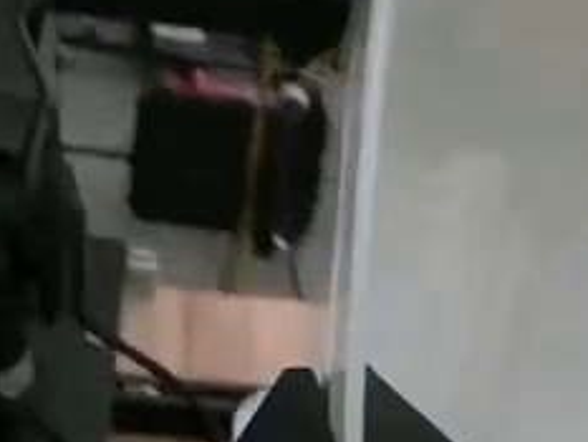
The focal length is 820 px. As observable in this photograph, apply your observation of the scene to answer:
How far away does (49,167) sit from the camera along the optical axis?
0.261m

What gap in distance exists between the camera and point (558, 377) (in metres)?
0.167

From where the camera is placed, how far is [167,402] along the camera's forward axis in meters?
0.375

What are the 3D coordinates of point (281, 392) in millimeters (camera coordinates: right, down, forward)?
(-2, 20, 95)

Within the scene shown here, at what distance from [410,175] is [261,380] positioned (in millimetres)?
265

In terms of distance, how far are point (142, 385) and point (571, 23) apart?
0.270 metres

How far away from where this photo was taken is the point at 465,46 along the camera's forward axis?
17.3 centimetres

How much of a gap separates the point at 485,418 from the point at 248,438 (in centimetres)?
9.4

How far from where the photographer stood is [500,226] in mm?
170

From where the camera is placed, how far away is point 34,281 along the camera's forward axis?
27.1 centimetres

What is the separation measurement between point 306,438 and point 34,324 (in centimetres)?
22.8

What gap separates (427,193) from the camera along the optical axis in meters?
0.169

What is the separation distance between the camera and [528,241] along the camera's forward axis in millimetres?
170

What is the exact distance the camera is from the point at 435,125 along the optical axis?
0.171 meters

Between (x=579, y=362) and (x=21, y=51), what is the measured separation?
19.5cm

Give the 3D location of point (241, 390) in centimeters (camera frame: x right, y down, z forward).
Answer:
(-2.7, 8.4, 40.3)

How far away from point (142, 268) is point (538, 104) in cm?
32.6

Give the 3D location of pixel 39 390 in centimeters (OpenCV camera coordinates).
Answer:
(-10.6, 7.0, 32.9)
